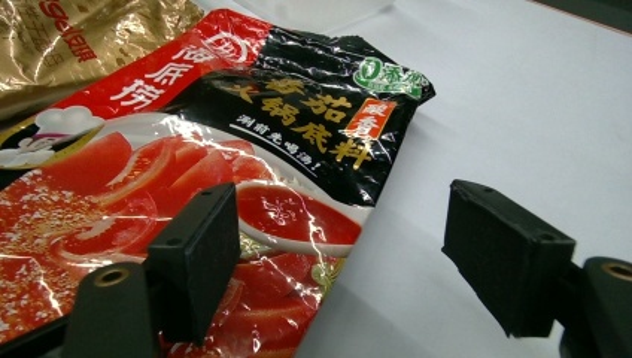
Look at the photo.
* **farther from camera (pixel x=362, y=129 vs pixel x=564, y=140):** Pixel x=564, y=140.
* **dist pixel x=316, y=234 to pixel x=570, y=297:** 7.1 centimetres.
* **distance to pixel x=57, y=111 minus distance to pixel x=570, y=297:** 6.6 centimetres.
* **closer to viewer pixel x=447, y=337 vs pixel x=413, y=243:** Pixel x=447, y=337.
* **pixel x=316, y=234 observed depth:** 11.5 centimetres.
